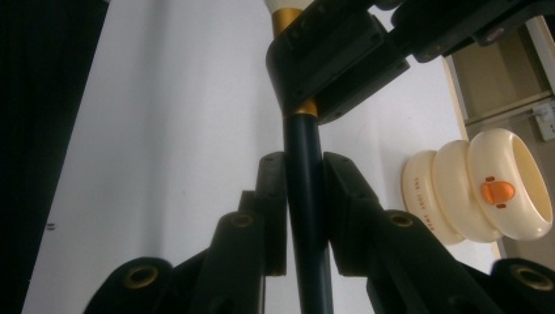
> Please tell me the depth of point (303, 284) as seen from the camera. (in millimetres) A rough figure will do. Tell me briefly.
The depth is 84 mm.
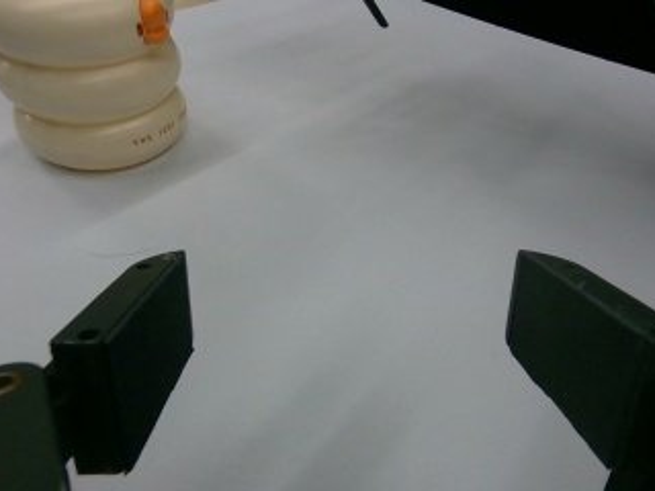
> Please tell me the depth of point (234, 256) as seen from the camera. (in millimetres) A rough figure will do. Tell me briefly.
The depth is 232 mm.
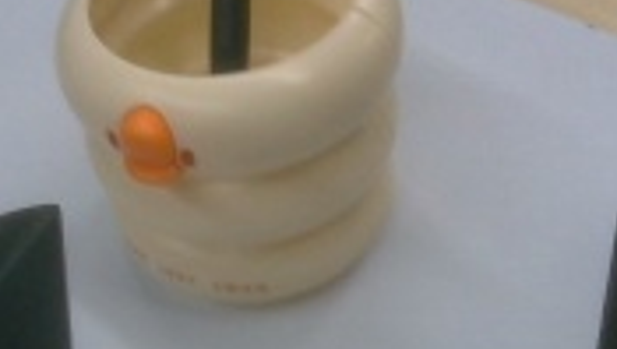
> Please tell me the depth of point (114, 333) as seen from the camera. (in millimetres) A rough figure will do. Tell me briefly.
The depth is 259 mm.
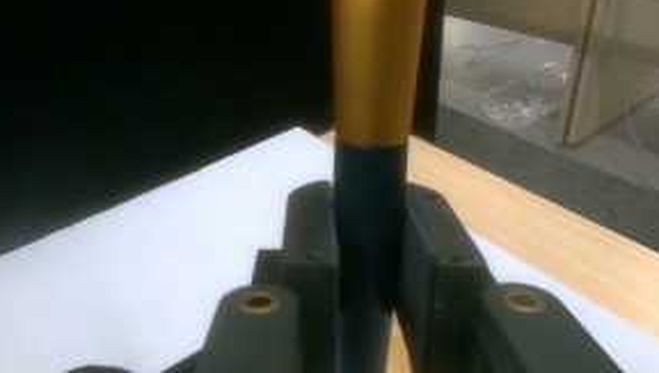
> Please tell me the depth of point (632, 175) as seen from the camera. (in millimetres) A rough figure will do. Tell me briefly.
The depth is 1454 mm.
